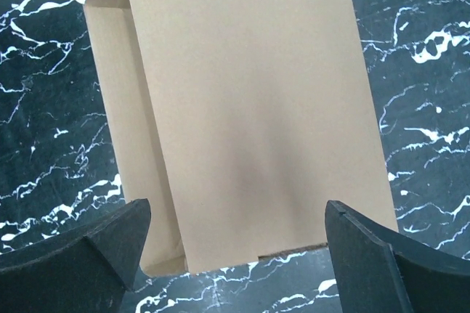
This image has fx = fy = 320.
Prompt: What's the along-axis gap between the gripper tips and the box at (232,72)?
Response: 14.7 centimetres

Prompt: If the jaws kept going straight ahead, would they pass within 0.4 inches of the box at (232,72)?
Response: no

